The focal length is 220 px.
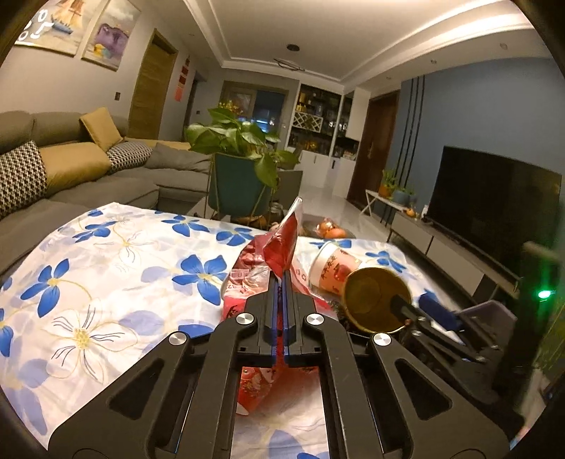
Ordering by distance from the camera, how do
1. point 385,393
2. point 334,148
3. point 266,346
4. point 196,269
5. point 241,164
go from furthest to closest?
point 334,148
point 241,164
point 196,269
point 266,346
point 385,393

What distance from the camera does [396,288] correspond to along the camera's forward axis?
0.173m

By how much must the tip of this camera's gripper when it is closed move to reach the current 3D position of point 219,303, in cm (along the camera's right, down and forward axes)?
(-7.0, 5.4, 9.7)

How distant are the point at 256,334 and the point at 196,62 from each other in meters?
4.592

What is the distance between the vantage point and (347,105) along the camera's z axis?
3963 mm

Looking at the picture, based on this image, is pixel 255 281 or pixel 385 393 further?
pixel 255 281

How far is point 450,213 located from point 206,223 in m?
2.046

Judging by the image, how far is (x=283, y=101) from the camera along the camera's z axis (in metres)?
4.156

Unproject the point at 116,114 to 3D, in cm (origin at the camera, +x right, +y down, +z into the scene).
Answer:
(-170.1, -115.8, 150.9)

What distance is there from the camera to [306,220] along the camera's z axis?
0.943 meters

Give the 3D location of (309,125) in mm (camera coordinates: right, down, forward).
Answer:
(622, -2191, 4315)

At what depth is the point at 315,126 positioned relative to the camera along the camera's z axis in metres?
4.318

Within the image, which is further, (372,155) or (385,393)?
(372,155)

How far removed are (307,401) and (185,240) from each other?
296 mm

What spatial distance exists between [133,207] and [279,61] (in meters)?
3.456

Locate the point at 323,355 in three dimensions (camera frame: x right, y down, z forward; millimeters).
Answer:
(15, 44, 63)

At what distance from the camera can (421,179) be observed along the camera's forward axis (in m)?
2.144

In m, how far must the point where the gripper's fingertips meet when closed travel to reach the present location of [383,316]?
0.113

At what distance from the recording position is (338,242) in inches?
17.71

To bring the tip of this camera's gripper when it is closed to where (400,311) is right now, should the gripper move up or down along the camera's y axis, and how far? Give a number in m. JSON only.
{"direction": "down", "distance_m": 0.032}

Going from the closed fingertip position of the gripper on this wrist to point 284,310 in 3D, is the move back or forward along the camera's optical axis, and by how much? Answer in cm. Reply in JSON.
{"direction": "back", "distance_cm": 4.4}

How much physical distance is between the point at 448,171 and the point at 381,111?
2.225 meters

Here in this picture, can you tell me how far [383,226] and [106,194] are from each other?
9.678 ft

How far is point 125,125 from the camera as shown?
4.984 ft

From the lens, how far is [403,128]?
98.58 inches

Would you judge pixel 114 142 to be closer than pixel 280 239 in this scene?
No

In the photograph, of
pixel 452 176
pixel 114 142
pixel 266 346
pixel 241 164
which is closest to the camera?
pixel 266 346
